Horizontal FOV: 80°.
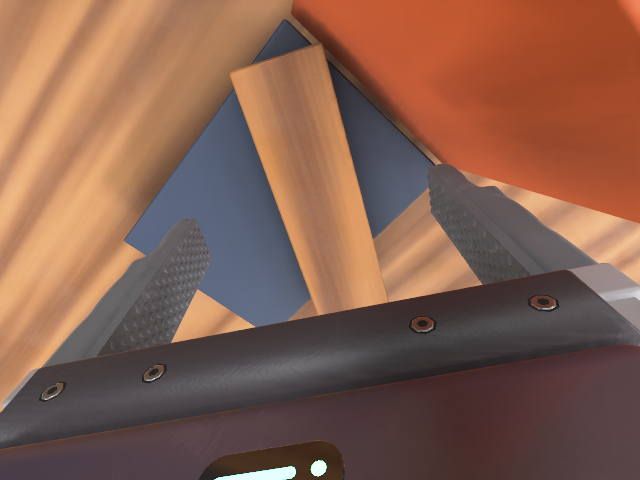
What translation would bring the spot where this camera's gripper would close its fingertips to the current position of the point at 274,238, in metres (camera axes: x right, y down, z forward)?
(-0.036, 0.011, 0.140)

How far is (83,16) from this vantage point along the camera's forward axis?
0.954 ft

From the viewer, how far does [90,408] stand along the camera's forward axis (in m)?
0.067

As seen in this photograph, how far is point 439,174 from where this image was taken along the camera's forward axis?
163 mm

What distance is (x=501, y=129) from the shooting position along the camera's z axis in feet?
0.540

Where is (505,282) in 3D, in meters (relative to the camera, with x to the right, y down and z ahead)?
(0.035, 0.008, 0.073)

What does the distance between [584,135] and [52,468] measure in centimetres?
15.4

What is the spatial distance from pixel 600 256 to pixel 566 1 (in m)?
0.383

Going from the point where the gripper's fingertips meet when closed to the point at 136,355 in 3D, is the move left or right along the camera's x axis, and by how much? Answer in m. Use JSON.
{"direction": "left", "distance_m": 0.034}

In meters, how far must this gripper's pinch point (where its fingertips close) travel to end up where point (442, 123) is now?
0.096

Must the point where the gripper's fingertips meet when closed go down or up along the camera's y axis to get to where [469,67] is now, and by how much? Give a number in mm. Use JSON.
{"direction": "up", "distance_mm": 51}

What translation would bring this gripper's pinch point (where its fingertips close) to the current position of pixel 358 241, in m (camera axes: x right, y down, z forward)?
(0.032, 0.013, 0.102)

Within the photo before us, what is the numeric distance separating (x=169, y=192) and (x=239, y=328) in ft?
0.605

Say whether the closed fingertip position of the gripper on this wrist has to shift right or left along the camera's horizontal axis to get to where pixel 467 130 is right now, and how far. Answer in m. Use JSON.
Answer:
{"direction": "right", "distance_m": 0.078}

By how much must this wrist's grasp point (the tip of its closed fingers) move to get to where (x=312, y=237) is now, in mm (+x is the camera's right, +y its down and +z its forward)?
(-3, 10, 100)

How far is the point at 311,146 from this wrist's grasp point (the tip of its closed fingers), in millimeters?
86

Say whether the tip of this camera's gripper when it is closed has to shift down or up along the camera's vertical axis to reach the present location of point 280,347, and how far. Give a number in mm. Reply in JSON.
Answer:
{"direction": "down", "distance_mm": 32}

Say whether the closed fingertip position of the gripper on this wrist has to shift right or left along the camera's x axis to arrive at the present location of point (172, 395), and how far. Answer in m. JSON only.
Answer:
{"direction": "left", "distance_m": 0.022}

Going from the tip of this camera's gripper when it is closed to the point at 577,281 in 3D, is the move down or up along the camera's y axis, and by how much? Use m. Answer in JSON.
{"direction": "down", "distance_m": 0.019}

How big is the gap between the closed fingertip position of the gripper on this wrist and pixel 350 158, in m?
0.088
